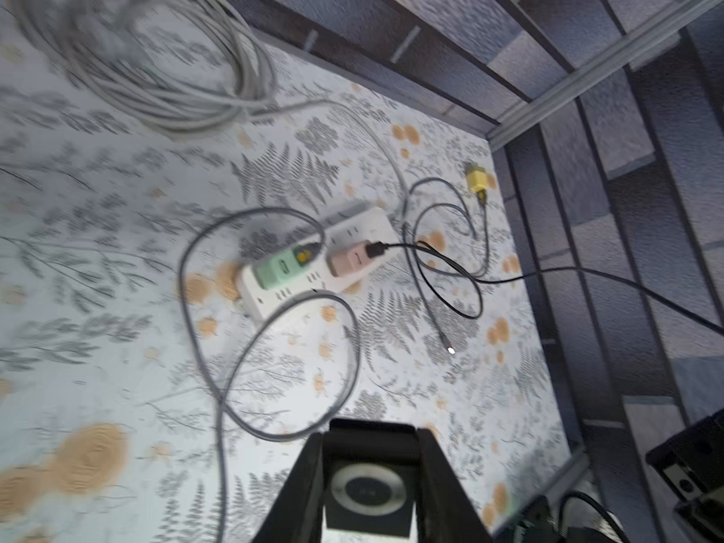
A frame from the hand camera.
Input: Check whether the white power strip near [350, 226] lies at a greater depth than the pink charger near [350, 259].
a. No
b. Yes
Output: b. Yes
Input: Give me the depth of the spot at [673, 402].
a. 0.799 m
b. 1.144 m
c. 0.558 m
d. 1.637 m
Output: c. 0.558 m
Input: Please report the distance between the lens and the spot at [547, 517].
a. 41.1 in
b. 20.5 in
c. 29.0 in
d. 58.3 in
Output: b. 20.5 in
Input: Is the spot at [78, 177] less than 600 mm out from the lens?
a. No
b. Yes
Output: b. Yes
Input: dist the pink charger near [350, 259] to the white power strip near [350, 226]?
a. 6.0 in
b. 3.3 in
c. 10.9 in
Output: b. 3.3 in
